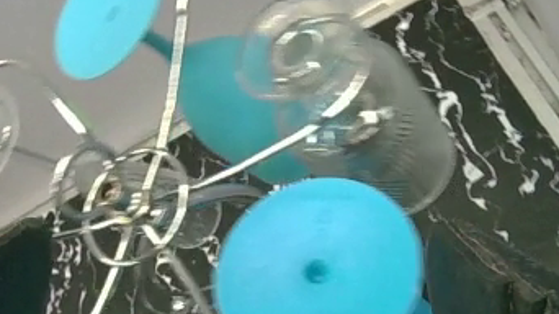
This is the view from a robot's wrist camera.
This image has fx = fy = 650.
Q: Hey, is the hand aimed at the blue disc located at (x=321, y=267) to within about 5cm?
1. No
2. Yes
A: 1
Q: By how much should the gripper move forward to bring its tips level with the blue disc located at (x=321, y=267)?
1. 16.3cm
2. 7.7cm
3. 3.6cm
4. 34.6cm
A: 3
